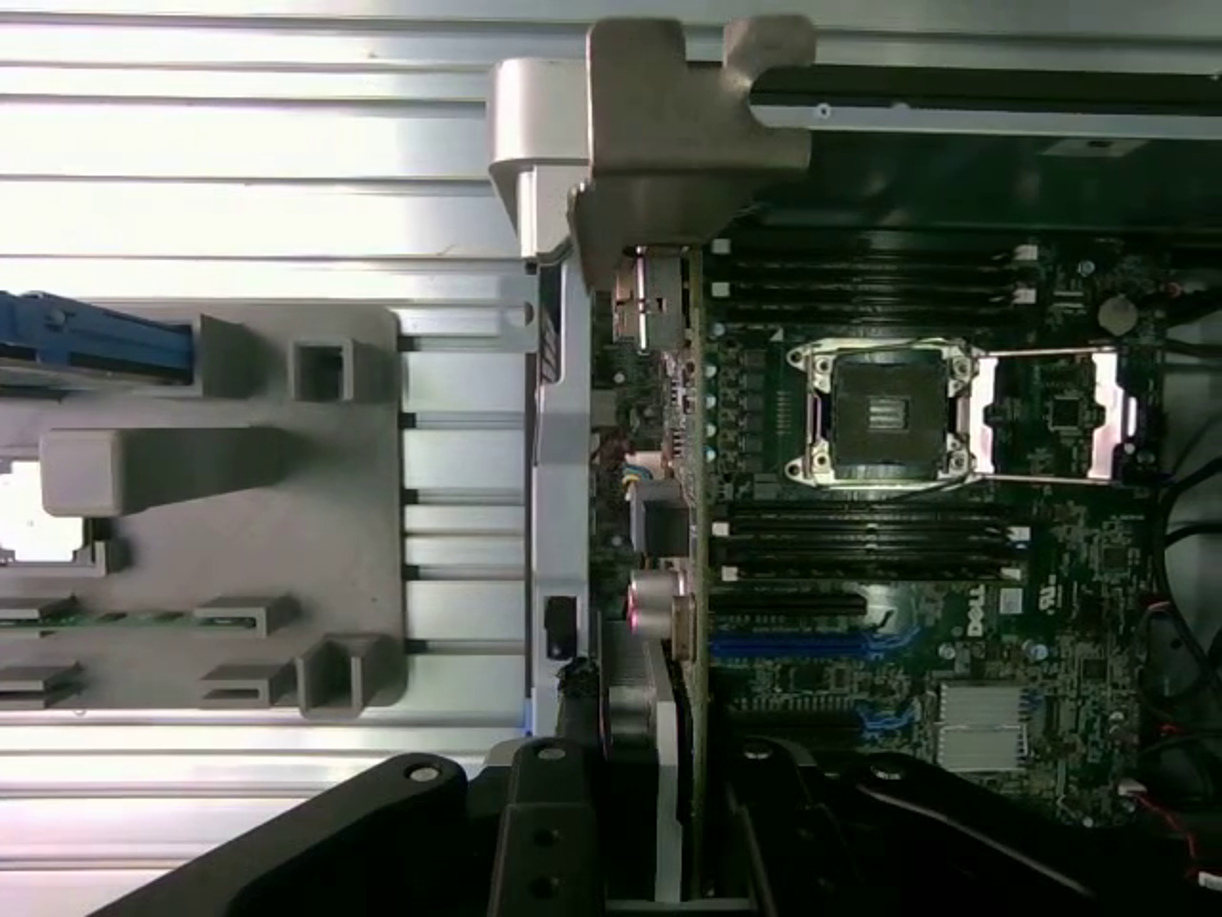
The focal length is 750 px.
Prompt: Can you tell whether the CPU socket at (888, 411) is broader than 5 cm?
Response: yep

